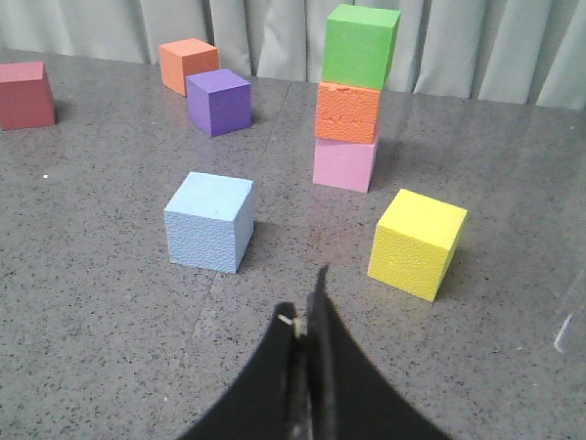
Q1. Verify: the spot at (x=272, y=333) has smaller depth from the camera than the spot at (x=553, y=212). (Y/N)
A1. Y.

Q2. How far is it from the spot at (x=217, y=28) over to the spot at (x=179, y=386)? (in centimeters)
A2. ~57.4 cm.

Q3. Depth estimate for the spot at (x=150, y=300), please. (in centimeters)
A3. ~39.3 cm.

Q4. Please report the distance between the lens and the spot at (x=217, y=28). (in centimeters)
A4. ~73.7 cm.

